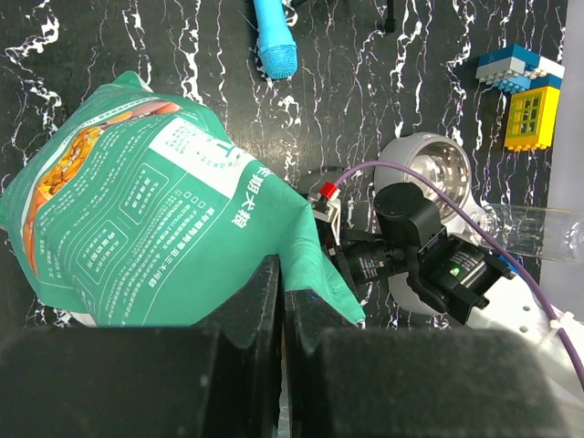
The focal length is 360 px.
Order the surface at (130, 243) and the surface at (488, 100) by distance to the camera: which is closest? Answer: The surface at (130, 243)
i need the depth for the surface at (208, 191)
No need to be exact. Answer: 181 mm
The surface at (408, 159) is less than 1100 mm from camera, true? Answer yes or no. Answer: Yes
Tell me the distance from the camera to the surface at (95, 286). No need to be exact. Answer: 198 mm
